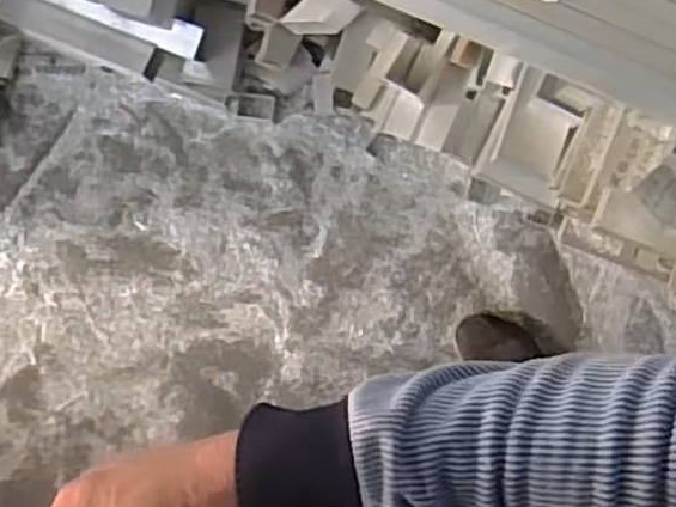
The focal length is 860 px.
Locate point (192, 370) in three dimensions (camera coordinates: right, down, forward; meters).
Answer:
(-0.217, 0.176, 1.363)

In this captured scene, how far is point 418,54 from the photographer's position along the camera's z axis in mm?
1153

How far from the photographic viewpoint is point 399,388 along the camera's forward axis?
1.272ft

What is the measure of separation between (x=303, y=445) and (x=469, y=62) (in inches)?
33.56

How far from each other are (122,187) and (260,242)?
0.231m

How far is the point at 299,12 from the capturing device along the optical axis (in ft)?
3.880

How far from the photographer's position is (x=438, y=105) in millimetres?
1176

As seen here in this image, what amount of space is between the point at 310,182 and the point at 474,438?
1.000 meters

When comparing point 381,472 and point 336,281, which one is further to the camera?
point 336,281

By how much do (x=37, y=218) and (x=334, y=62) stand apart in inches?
20.57

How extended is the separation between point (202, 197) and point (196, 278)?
0.125 metres

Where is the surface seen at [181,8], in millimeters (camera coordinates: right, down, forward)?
(-223, -355, 1256)

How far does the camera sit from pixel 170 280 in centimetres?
137.7

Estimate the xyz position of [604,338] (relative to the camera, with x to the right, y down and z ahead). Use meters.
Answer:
(0.409, 0.131, 1.277)

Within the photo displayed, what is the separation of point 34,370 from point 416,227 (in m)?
0.628

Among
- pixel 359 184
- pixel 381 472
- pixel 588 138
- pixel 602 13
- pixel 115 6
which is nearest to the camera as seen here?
pixel 381 472

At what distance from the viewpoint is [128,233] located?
137.7cm

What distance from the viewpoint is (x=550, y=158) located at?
107.1cm

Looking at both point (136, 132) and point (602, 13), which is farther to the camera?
point (136, 132)

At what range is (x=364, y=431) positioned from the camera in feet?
1.203

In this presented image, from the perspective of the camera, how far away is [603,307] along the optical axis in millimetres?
1283

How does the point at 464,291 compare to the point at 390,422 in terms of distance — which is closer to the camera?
the point at 390,422

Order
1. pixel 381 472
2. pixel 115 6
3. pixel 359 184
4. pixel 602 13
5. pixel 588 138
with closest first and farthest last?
pixel 381 472
pixel 602 13
pixel 588 138
pixel 115 6
pixel 359 184
